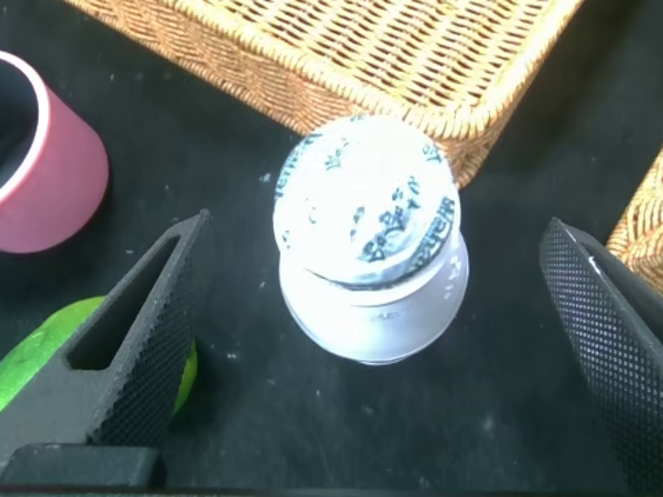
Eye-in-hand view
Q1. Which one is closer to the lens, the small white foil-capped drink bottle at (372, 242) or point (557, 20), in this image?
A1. The small white foil-capped drink bottle at (372, 242).

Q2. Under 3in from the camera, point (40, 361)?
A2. Nope.

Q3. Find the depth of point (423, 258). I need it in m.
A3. Approximately 0.071m.

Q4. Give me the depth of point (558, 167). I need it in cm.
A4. Approximately 21.8cm.

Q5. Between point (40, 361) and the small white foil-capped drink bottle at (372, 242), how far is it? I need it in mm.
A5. Approximately 145mm.

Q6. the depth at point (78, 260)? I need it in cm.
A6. Approximately 23.6cm.

